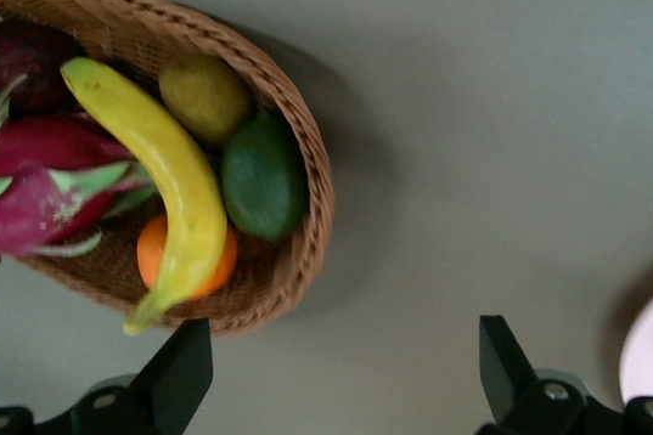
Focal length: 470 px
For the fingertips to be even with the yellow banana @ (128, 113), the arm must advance 16.1 cm.
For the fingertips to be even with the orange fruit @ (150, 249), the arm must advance 17.3 cm.
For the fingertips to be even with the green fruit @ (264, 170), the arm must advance 15.0 cm.
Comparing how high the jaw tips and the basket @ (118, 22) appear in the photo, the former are lower.
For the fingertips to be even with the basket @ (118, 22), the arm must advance 21.2 cm.
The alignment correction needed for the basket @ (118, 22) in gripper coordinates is 18.4 cm to the left and 13.8 cm up.
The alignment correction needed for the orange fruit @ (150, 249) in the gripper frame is 15.1 cm to the left and 2.9 cm down.
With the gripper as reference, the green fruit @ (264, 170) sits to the left.
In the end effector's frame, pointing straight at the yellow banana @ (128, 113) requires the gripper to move up.
